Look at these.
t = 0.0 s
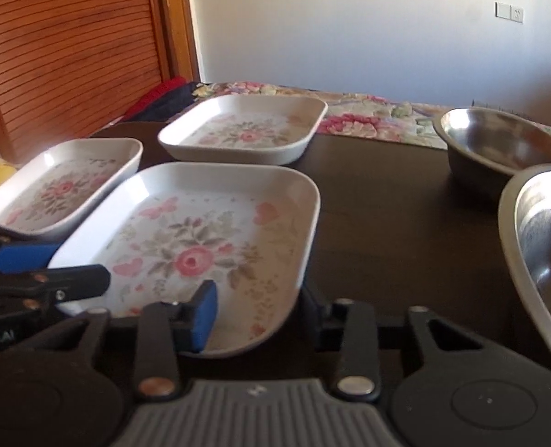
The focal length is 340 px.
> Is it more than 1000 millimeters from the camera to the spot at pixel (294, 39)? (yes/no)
Yes
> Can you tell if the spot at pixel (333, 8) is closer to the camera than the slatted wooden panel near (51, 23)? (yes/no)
No
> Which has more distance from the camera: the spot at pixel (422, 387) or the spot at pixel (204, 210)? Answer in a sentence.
Given the spot at pixel (204, 210) and the spot at pixel (422, 387), the farther one from the lens is the spot at pixel (204, 210).
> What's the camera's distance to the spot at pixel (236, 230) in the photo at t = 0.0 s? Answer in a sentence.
As far as I can tell, the spot at pixel (236, 230) in the photo at t = 0.0 s is 182 millimeters from the camera.
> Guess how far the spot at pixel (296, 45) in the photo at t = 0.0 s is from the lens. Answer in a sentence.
The depth at the spot at pixel (296, 45) in the photo at t = 0.0 s is 1823 millimeters.
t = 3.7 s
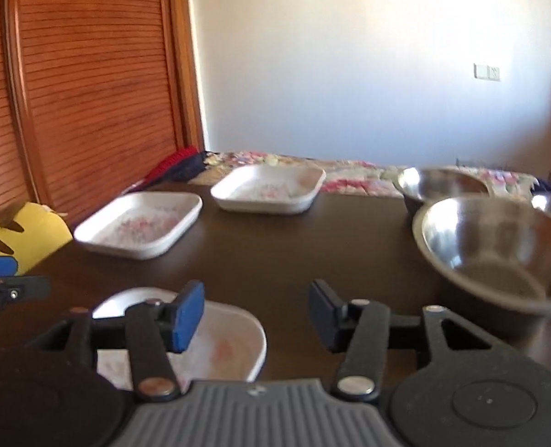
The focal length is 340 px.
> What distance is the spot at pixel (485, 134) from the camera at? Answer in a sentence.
The camera is separated from the spot at pixel (485, 134) by 1765 millimeters.
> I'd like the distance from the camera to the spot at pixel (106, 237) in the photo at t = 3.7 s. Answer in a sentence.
Looking through the camera, the spot at pixel (106, 237) in the photo at t = 3.7 s is about 380 millimeters away.
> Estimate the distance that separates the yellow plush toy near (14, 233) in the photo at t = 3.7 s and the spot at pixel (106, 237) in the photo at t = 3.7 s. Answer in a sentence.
Going straight from the yellow plush toy near (14, 233) in the photo at t = 3.7 s to the spot at pixel (106, 237) in the photo at t = 3.7 s covers 418 millimeters.
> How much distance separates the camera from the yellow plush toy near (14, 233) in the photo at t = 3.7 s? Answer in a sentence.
The range from the camera to the yellow plush toy near (14, 233) in the photo at t = 3.7 s is 583 millimeters.
